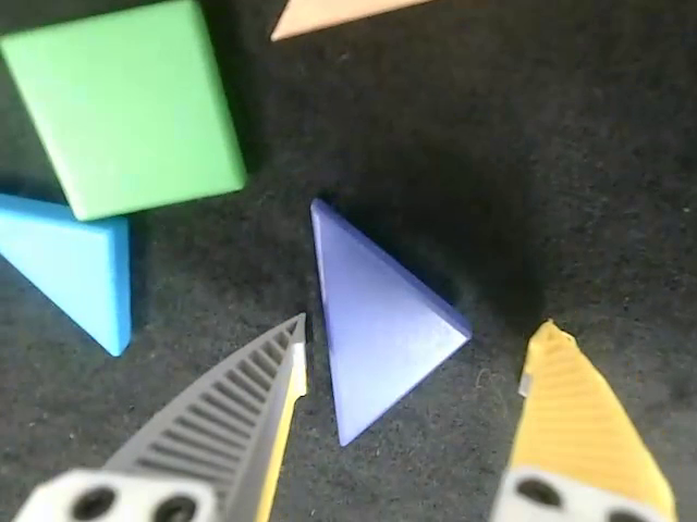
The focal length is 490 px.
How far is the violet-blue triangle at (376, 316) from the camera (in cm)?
12.3
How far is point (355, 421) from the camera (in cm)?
13.2
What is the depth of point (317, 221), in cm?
11.1
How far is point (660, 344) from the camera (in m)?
0.14
